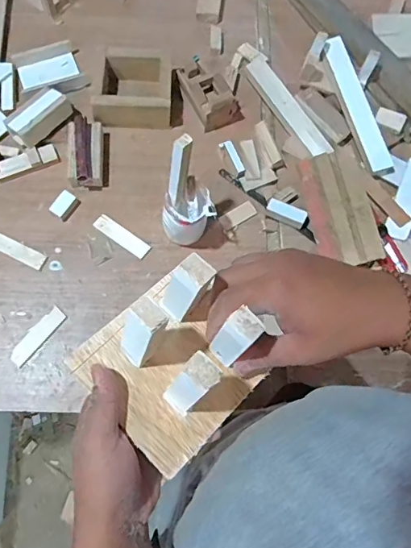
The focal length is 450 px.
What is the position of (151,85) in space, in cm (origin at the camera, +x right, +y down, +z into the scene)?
(-8.8, -30.4, 72.2)

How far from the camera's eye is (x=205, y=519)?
331 millimetres

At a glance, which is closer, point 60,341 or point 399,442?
point 399,442

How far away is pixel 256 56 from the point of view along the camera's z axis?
75.5 cm

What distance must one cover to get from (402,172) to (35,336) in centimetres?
59.0

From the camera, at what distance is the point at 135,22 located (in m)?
0.775

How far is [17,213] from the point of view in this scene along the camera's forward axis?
2.134 feet

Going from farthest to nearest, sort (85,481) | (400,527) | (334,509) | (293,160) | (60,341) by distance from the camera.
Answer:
(293,160) > (60,341) > (85,481) > (334,509) > (400,527)

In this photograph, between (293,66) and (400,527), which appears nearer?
(400,527)

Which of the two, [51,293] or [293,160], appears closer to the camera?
[51,293]

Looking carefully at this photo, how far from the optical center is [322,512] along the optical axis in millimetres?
258

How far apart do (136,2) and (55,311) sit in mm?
567

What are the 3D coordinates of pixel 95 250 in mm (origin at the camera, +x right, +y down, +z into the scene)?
(-161, -35, 647)

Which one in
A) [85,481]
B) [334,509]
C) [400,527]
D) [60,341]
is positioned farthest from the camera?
[60,341]

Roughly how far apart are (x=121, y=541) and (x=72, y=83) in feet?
2.099

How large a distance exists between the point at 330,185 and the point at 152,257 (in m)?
0.276

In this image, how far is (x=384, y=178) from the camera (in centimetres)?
72.3

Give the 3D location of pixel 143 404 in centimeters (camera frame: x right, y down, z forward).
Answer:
(-4.7, 9.8, 33.5)

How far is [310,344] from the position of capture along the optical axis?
0.323 m

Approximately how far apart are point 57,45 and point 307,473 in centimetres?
73.6

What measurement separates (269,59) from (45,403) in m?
0.641

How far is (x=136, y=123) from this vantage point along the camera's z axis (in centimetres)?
69.7

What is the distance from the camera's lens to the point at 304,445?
0.316 meters
